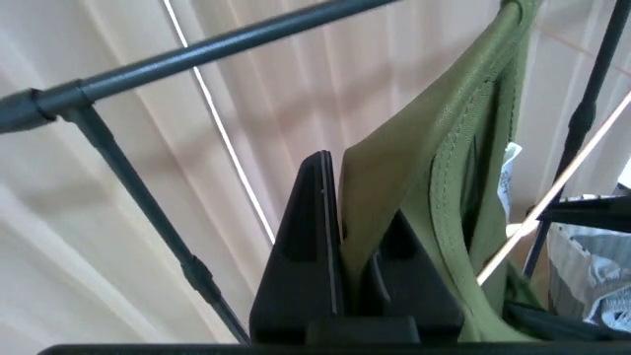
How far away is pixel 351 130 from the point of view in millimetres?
594

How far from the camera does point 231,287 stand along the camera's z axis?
726 millimetres

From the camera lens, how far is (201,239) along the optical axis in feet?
2.023

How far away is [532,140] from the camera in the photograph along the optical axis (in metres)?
0.752

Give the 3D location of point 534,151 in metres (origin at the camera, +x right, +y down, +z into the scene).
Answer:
(0.537, -0.063, 0.771)

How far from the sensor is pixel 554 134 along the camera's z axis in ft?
2.499

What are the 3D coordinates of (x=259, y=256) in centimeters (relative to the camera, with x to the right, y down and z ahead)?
(-11.4, 17.0, 68.9)

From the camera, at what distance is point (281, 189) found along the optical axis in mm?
613

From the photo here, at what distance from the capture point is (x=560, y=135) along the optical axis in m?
0.782

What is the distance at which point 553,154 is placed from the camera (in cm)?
81.0

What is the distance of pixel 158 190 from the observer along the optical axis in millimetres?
539
